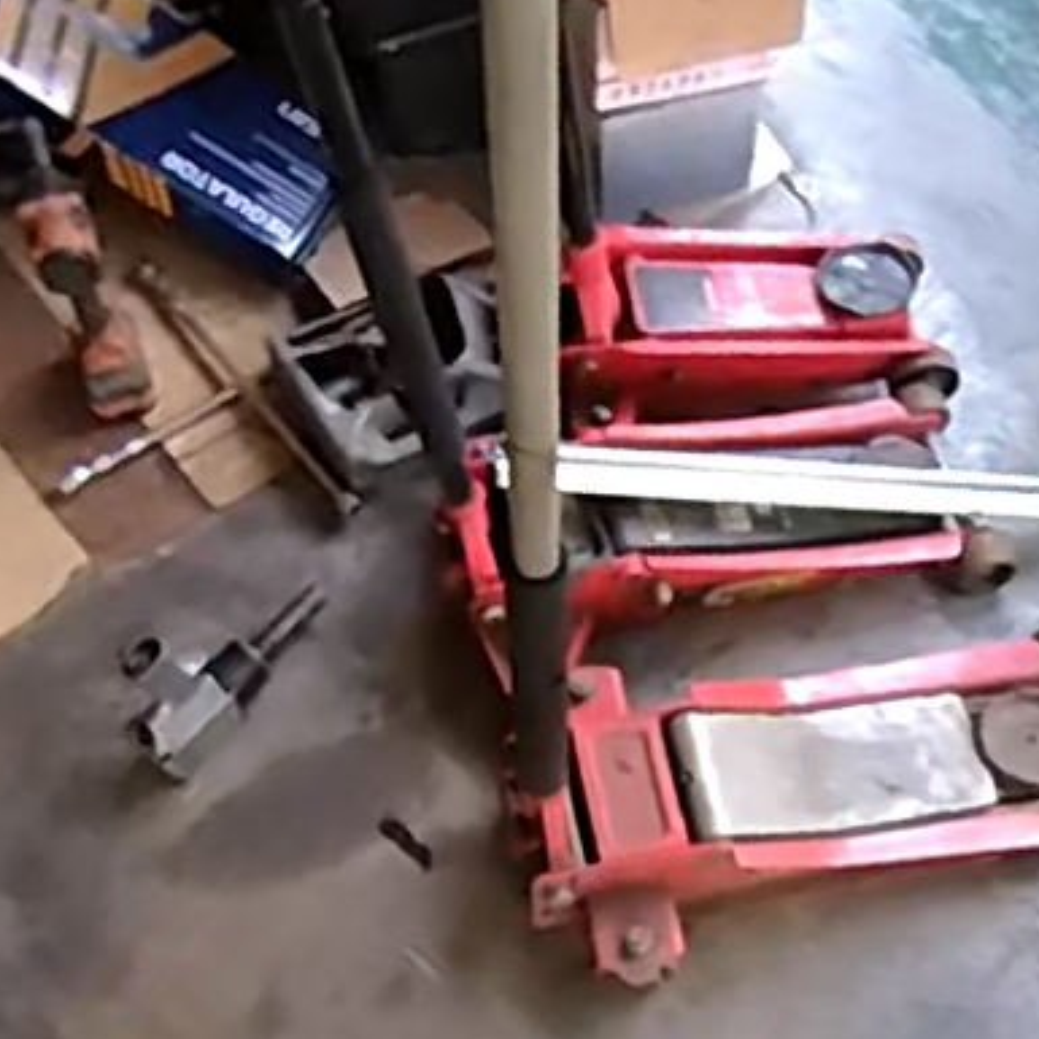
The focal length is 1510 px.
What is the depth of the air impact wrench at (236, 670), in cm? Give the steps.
Opposite edges: (317, 584), (148, 761)
Actual span across the line of sight ≈ 26.4 cm
Apparent span = √((317 − 148)² + (761 − 584)²) = 245 px
Distance = focal length × actual span ÷ apparent span = 1510 × 26.4 ÷ 245 = 162.7 cm
